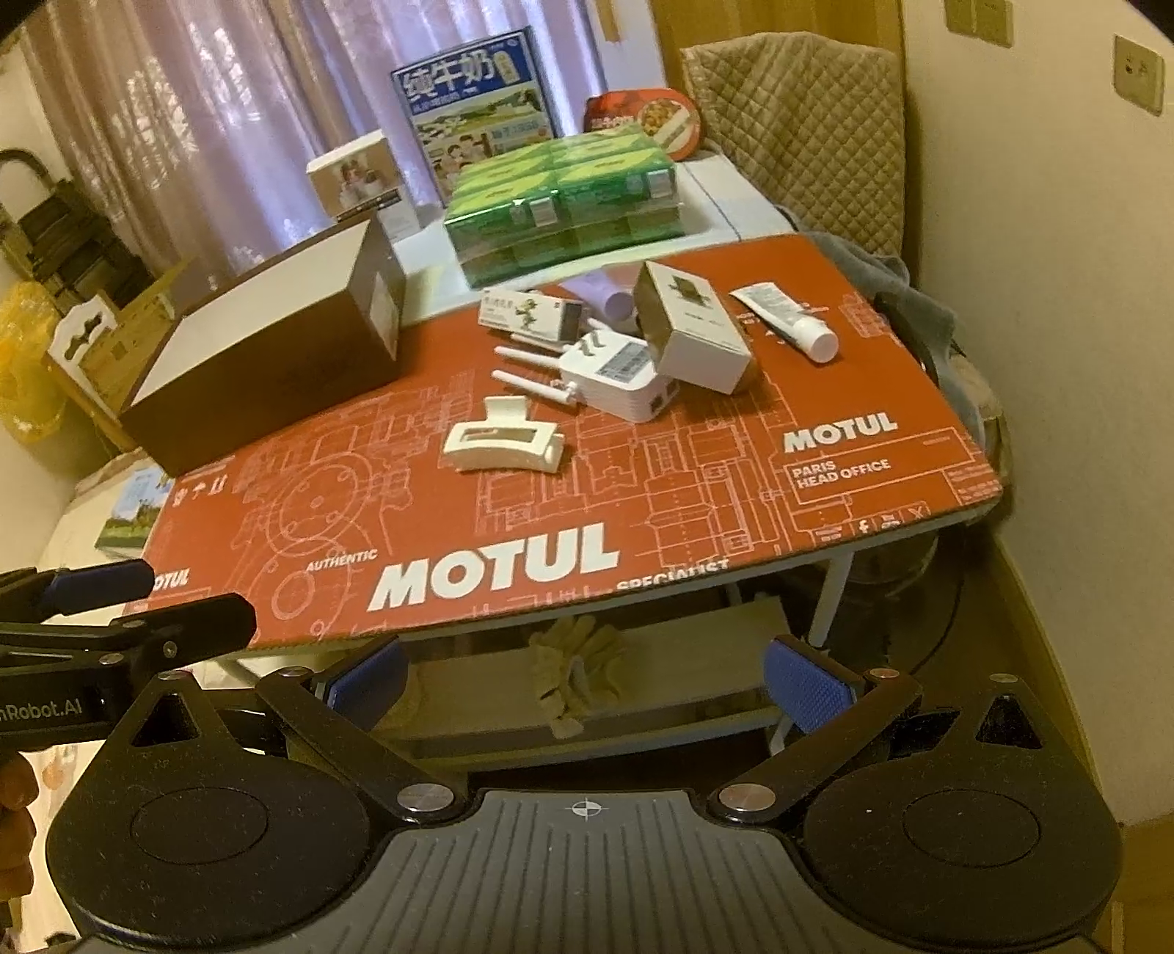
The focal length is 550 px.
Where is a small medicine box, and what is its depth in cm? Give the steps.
Location: (529, 310)
Opposite edges: (525, 337), (535, 292)
Span in pixels = √((535 - 525)² + (337 - 292)²) = 46 px
True span ≈ 4.3 cm
Depth = focal length × true span / span in pixels = 550 × 4.3 / 46 = 51.4 cm
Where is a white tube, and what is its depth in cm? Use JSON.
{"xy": [789, 316], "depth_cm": 42.2}
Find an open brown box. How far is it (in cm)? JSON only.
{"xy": [271, 344], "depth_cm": 46.5}
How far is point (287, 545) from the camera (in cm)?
42.5
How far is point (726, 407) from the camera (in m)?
0.40
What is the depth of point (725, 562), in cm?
32.5
